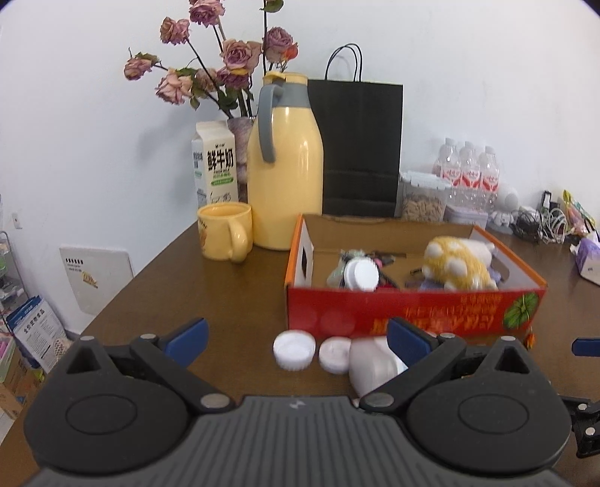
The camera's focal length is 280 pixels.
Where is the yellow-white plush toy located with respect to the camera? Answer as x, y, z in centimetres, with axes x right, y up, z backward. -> (18.0, -1.3, -28.0)
